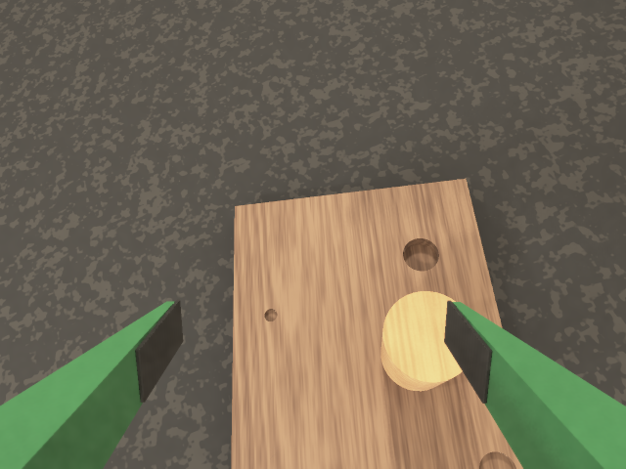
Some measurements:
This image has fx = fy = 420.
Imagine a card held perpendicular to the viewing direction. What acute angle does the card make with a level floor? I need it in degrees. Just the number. 25
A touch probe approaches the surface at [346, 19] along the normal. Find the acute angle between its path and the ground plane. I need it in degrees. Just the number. 90
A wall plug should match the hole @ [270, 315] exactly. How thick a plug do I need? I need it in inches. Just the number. 0.3
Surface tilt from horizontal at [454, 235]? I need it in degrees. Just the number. 0
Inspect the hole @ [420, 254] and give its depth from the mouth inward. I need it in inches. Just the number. 0.4
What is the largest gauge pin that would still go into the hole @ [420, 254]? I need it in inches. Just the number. 0.9
